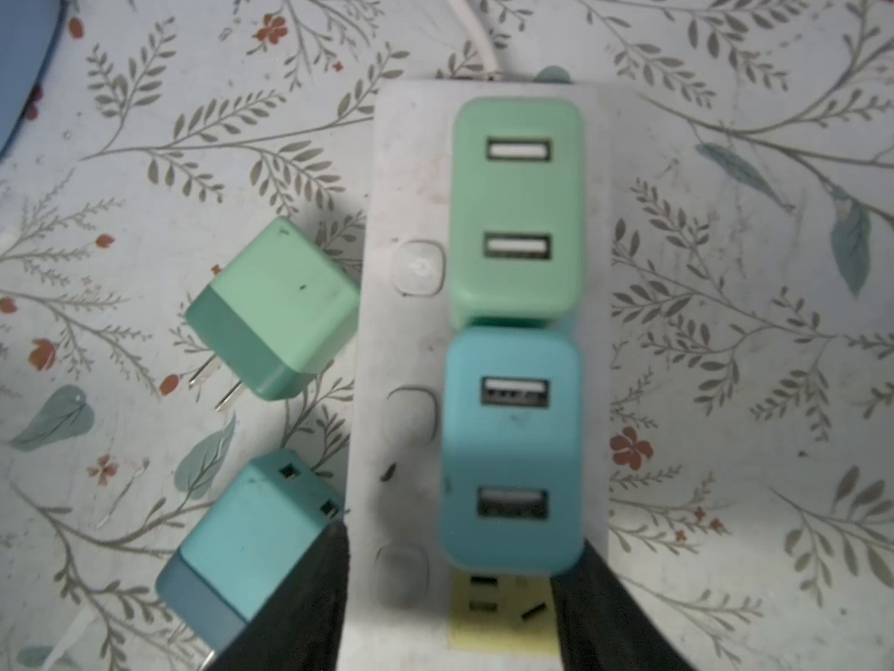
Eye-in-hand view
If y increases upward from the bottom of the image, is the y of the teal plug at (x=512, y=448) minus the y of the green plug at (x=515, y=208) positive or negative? Negative.
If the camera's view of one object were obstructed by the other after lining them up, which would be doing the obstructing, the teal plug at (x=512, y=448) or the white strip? The teal plug.
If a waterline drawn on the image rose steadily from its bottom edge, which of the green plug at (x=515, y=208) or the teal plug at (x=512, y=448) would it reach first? The teal plug.
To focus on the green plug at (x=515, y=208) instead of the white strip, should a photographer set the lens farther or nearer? Nearer.
